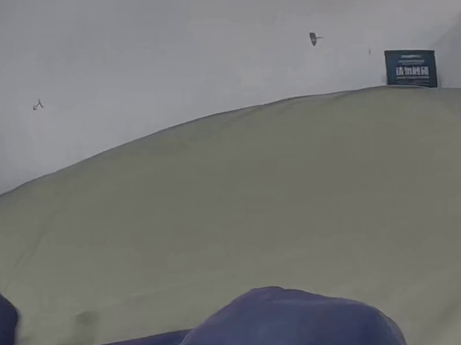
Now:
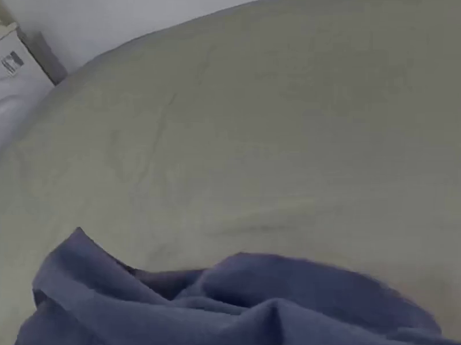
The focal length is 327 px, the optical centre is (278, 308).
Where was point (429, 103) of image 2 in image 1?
[126, 247]
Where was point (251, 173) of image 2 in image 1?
[33, 309]
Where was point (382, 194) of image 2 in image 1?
[74, 312]
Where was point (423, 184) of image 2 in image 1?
[93, 302]
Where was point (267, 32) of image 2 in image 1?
[87, 193]
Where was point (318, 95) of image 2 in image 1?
[78, 253]
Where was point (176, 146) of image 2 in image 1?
[11, 294]
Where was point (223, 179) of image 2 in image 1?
[22, 313]
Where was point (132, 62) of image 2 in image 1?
[13, 213]
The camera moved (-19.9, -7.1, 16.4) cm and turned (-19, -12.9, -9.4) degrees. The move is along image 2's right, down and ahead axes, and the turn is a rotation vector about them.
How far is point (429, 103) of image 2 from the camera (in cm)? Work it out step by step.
Match in image 1: (126, 247)
Lens distortion: too large to triangulate
Depth ≈ 20.2 cm
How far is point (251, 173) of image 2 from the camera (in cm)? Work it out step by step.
Match in image 1: (33, 309)
Lens distortion: too large to triangulate
Depth ≈ 21.2 cm
